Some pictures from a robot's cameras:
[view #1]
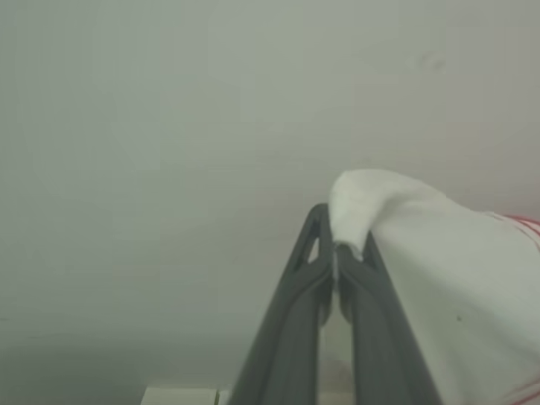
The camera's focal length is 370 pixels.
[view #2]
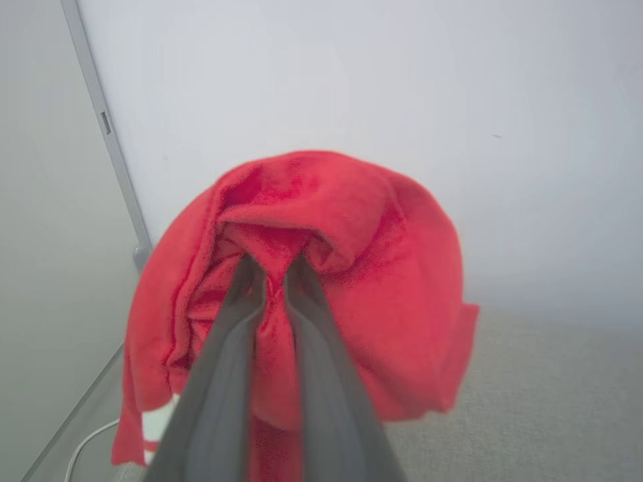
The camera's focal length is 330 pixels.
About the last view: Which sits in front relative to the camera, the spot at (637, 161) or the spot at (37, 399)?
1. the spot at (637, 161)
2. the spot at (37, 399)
1
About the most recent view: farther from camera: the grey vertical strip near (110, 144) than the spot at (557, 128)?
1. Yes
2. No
1
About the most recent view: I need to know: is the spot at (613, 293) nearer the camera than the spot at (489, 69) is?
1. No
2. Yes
1
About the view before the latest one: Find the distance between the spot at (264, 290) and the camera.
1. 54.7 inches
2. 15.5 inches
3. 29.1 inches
2
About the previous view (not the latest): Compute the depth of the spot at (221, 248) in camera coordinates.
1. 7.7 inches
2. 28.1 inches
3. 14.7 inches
3
